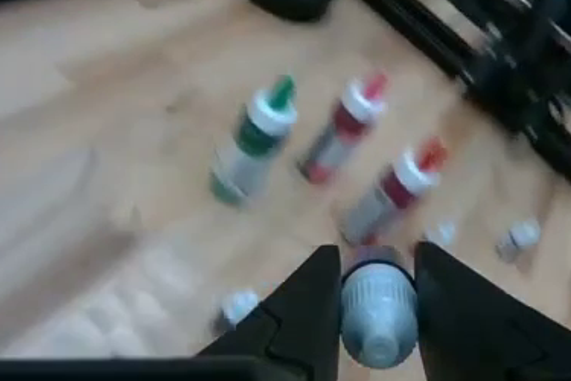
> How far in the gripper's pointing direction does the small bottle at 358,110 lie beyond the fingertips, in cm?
27.2
